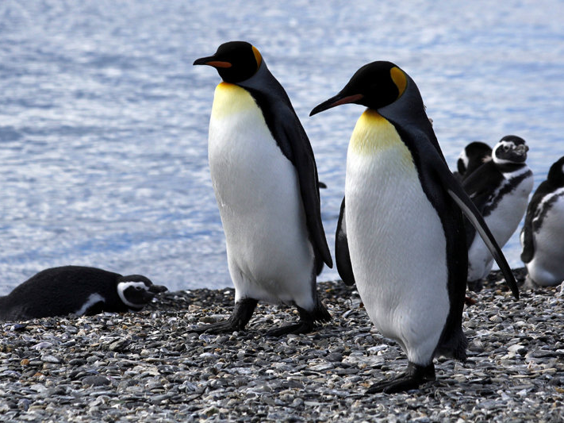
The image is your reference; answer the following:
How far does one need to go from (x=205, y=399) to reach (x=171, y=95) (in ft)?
121

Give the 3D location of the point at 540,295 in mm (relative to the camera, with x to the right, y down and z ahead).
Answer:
(1718, 559, 9994)

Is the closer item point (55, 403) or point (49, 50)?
point (55, 403)

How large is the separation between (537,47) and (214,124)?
60.8m

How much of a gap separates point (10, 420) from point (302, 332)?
2.75 m

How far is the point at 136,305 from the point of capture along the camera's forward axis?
1056 cm

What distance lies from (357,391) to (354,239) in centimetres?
65

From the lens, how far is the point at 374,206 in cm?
617

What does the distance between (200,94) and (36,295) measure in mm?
33882

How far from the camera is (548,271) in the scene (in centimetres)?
1312

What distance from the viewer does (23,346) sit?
7648mm

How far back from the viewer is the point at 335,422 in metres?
5.49

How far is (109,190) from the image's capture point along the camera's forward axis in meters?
22.2

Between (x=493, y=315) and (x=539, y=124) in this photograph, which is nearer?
(x=493, y=315)

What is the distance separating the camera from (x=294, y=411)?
5754 millimetres

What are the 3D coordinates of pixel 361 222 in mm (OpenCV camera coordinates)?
(329, 46, 6251)

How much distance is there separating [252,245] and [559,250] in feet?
18.0

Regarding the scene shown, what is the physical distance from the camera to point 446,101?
42370 millimetres

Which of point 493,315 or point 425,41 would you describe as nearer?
point 493,315

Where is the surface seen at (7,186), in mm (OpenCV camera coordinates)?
(-3943, -353, 21674)

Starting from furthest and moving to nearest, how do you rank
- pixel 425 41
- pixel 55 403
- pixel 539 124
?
pixel 425 41
pixel 539 124
pixel 55 403

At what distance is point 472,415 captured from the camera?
18.2 ft

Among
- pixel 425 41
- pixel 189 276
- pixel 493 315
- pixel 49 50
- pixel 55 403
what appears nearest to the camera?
pixel 55 403
